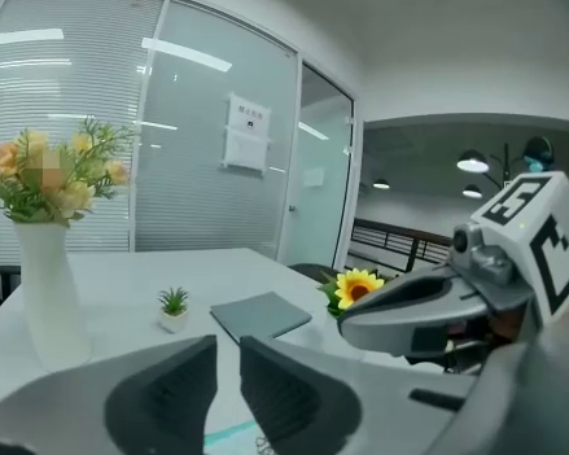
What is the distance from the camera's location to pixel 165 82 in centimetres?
81.2

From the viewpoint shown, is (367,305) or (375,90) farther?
(375,90)

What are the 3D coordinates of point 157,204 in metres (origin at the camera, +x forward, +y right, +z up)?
(0.909, -0.681, 0.139)

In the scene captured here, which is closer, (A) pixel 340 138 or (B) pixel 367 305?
(B) pixel 367 305

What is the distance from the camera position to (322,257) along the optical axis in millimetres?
2300

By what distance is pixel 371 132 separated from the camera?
252.1cm

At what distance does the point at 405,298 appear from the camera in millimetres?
138

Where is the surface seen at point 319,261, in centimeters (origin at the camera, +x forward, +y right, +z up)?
(229.6, 41.1, -38.6)

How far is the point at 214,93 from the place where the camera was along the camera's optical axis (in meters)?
1.02

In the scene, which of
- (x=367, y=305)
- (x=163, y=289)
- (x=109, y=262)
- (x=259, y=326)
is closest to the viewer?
(x=367, y=305)

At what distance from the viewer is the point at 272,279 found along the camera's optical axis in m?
0.71

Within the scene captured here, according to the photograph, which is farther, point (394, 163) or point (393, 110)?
point (394, 163)

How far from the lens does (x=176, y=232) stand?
39.89 inches

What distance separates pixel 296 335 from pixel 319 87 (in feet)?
7.24

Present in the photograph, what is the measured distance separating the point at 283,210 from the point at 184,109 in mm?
1004

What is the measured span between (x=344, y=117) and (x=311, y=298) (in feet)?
7.18

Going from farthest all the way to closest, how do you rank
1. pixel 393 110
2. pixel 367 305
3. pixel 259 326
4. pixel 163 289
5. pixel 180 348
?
pixel 393 110 → pixel 163 289 → pixel 259 326 → pixel 367 305 → pixel 180 348

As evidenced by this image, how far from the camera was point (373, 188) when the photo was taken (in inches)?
124.43

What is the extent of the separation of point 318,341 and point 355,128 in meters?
2.31

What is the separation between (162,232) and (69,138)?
0.71 metres

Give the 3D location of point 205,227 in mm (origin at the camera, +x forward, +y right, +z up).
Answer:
(1138, -485, 4)

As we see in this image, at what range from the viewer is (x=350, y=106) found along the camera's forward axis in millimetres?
2124

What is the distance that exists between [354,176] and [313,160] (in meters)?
0.50
